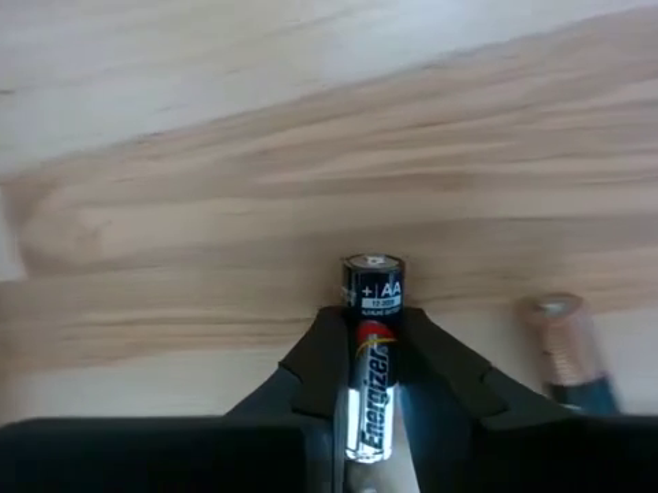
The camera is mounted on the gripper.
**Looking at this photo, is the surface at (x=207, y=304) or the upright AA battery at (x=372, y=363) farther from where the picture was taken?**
surface at (x=207, y=304)

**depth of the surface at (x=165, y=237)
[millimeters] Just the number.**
116

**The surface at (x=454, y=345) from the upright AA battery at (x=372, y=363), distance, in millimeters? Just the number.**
20

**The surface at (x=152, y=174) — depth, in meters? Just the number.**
0.112

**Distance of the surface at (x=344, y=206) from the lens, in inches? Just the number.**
4.0

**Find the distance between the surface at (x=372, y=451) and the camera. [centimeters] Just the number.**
9.9

